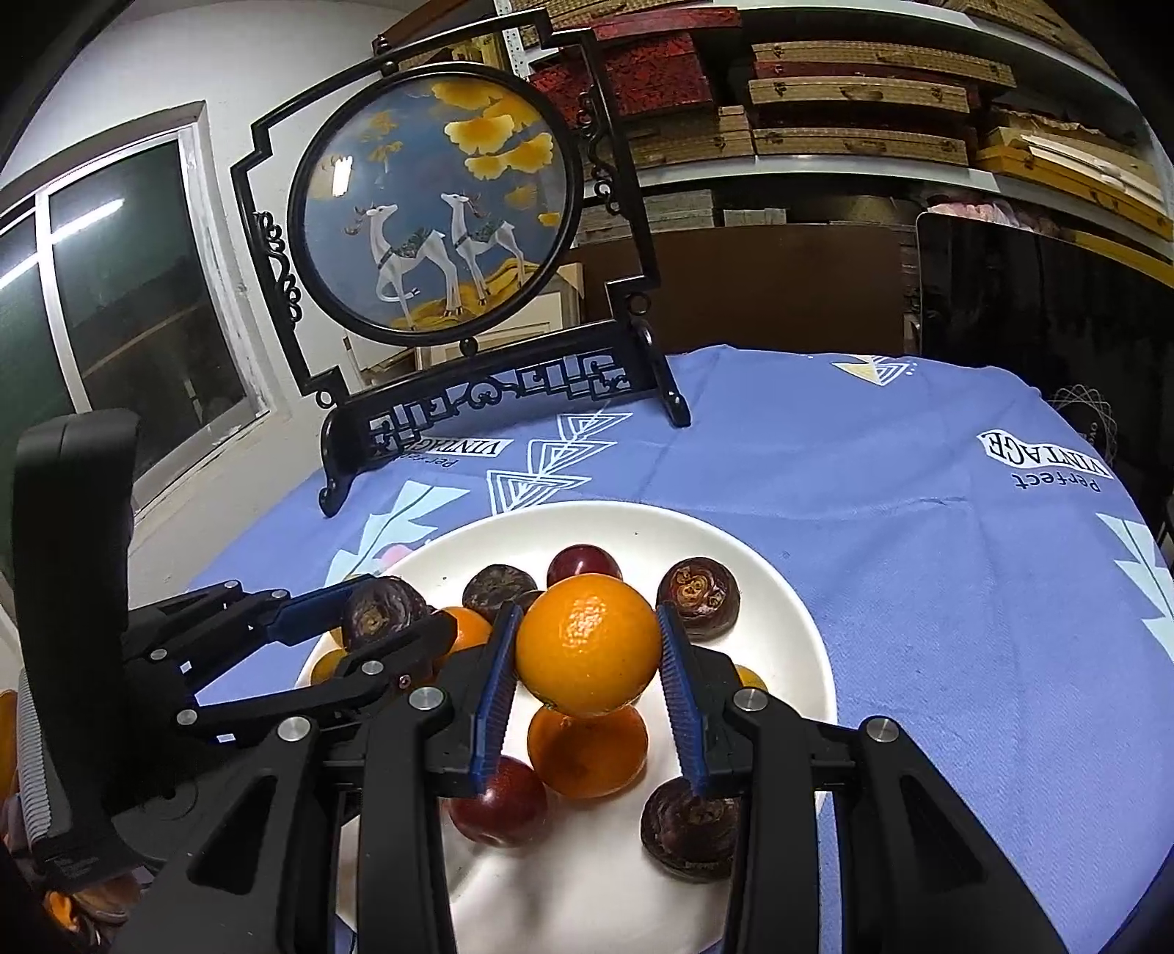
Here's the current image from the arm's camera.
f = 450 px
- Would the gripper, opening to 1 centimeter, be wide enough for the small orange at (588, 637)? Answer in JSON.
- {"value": false}
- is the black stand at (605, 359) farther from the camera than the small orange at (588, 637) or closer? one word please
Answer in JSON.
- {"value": "farther"}
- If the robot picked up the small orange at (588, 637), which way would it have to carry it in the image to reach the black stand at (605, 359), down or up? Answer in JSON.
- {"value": "up"}
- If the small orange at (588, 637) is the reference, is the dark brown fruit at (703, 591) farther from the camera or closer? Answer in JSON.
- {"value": "farther"}
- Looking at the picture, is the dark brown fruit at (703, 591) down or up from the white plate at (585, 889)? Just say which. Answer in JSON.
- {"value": "up"}
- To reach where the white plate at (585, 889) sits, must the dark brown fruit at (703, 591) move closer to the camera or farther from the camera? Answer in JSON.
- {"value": "closer"}
